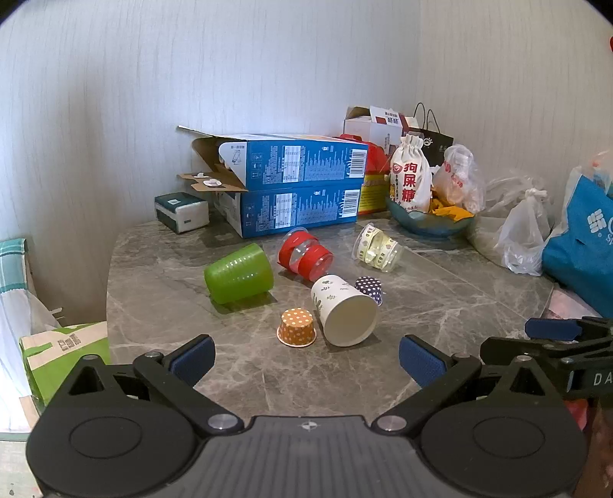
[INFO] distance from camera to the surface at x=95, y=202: 56.9 cm.
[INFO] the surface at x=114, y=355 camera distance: 28.5 cm.
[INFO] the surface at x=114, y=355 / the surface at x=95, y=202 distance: 49.8 cm.
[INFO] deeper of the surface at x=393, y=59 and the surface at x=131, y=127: The surface at x=393, y=59.
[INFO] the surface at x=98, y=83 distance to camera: 43.6 cm.
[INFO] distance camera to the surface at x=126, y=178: 59.7 cm.
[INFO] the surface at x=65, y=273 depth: 57.8 cm.
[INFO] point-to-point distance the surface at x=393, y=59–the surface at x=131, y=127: 96.3 cm.
